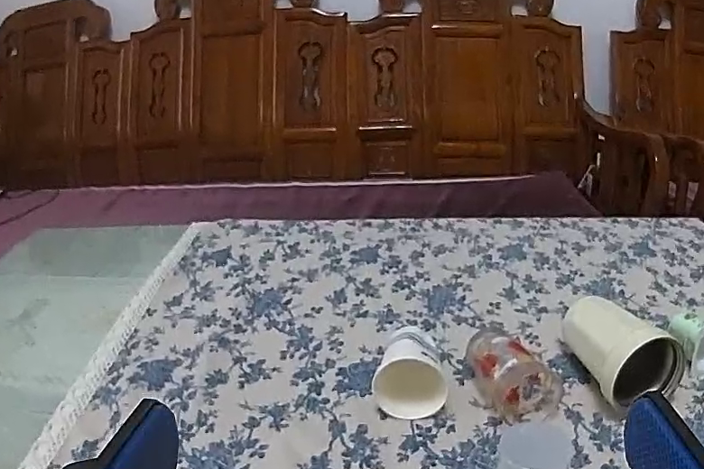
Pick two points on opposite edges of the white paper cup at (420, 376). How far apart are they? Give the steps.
Physical size ≈ 6.9 cm
Endpoints: (380, 363), (448, 386)
Apparent size = √((448 − 380)² + (386 − 363)²) = 72 px
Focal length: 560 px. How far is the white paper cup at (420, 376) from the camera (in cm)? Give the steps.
Distance from the camera = focal length × physical size / apparent size = 560 × 6.9 / 72 = 53.7 cm
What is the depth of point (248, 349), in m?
0.626
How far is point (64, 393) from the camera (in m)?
0.528
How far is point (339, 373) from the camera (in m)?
0.587
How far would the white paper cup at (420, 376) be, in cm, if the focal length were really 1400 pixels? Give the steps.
Distance from the camera = focal length × physical size / apparent size = 1400 × 6.9 / 72 = 134.2 cm
